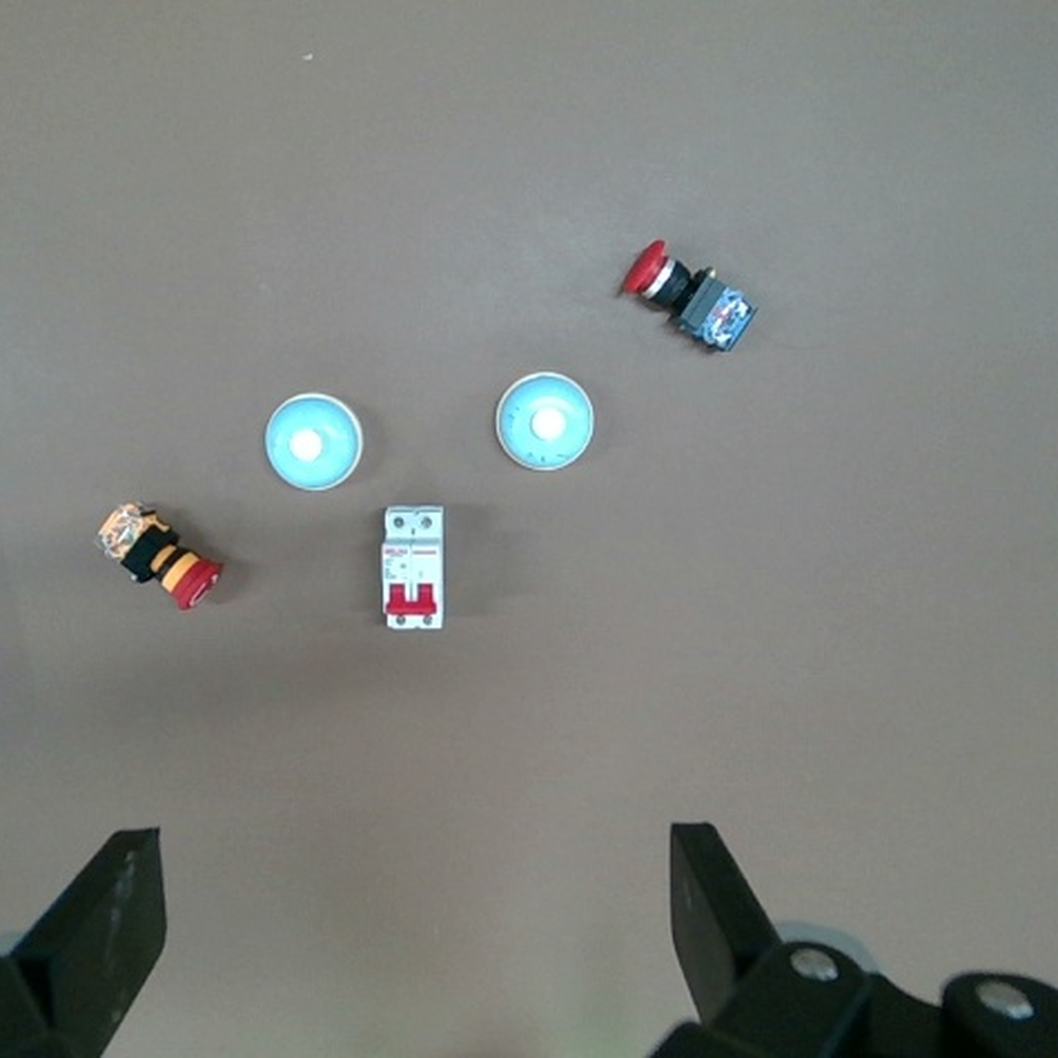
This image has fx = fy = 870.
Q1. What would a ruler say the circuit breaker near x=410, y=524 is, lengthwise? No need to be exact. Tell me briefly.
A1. Looks like 77 mm.

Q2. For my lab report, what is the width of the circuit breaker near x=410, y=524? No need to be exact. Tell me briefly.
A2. roughly 36 mm

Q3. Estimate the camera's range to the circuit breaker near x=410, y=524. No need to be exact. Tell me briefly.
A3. It's roughly 548 mm from the lens.

